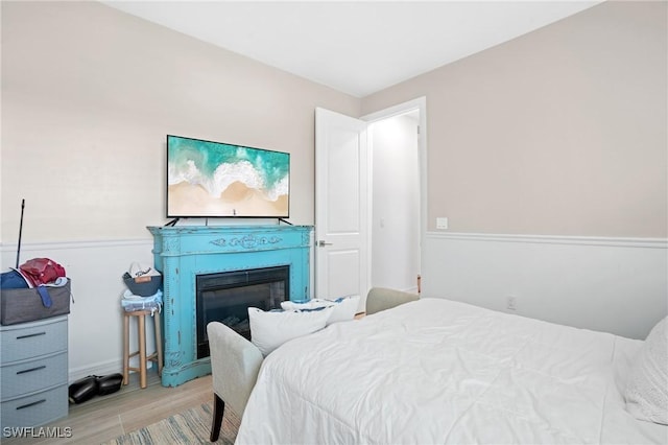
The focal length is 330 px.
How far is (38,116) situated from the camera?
7.27 feet

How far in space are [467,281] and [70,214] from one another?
10.8 feet

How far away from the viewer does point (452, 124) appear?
11.0 feet

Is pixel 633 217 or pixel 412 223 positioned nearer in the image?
pixel 633 217

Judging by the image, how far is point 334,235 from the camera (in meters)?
3.83

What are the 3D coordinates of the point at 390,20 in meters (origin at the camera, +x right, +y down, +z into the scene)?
(0.45, -1.59, 2.63)

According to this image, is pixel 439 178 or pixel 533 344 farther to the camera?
pixel 439 178

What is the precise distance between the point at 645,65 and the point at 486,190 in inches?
52.3

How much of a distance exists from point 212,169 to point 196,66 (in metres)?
0.92

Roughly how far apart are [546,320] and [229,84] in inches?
135

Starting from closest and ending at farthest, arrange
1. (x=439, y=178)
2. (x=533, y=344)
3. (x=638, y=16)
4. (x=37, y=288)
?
(x=533, y=344) < (x=37, y=288) < (x=638, y=16) < (x=439, y=178)

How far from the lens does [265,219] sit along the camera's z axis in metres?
3.35

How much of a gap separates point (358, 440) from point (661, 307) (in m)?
2.41

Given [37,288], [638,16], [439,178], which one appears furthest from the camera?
[439,178]

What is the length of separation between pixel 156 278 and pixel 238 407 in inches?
52.7

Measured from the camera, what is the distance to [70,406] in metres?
2.14

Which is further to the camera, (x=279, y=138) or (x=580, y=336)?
(x=279, y=138)

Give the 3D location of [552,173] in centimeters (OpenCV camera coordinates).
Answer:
(176, -39, 269)

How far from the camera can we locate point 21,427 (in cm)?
187

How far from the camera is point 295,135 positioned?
3.66 m

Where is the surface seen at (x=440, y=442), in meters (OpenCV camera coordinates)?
(0.28, 0.58, 0.88)

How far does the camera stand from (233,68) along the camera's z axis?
10.4 ft

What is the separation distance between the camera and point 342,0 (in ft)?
7.84
